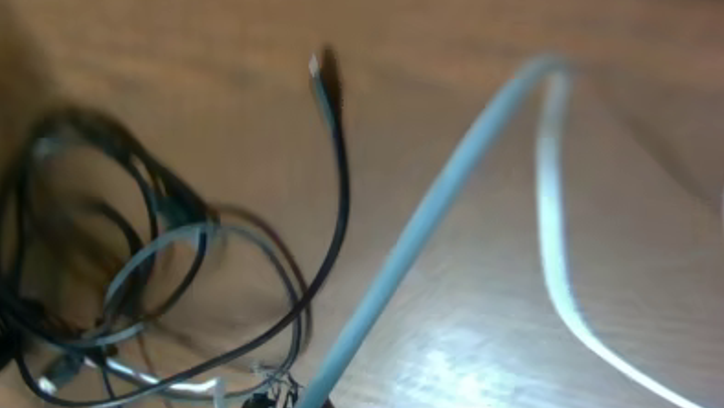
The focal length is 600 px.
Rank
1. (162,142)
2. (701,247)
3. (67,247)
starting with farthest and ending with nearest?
(67,247) → (162,142) → (701,247)

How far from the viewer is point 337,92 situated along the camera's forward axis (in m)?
0.30

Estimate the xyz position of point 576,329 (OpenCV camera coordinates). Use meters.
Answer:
(0.089, 0.054, 0.265)

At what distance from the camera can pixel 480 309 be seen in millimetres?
279

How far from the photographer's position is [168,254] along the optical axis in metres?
0.35

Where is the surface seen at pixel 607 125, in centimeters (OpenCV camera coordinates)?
(9.6, -3.1, 25.5)

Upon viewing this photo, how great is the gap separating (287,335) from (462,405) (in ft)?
0.32

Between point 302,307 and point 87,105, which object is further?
point 87,105

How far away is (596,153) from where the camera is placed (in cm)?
25.7

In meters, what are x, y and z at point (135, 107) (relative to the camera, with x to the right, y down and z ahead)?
(-0.137, -0.059, 0.348)

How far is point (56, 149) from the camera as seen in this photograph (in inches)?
14.83

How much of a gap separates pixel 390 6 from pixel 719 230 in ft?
0.53

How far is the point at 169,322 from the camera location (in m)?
0.35

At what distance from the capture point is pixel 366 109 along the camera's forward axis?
0.959 feet

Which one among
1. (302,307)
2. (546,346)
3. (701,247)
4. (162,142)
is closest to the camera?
(701,247)

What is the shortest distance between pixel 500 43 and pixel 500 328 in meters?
0.12

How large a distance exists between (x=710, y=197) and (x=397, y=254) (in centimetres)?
12.3

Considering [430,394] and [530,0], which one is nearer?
[530,0]

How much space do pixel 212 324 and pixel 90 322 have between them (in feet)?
0.34

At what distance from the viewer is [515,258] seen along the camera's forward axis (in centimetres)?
27.2

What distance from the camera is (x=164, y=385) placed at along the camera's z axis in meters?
0.35

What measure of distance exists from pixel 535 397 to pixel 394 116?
0.464 feet
